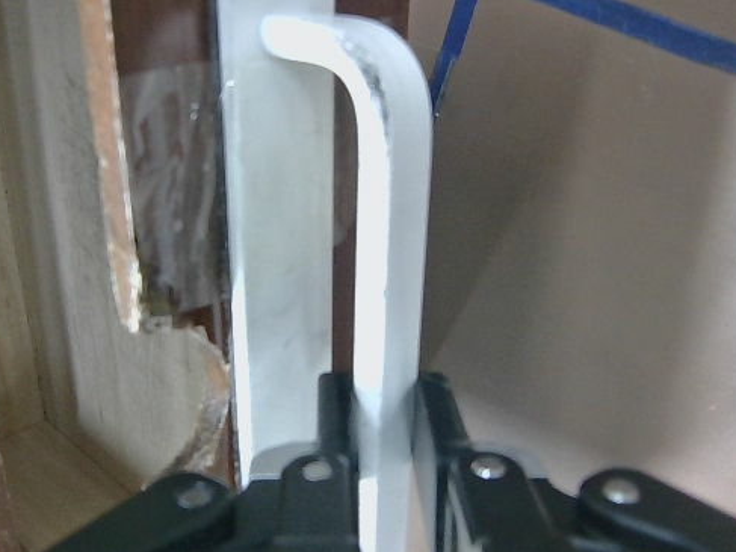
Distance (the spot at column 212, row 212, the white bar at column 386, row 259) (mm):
39
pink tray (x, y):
not visible
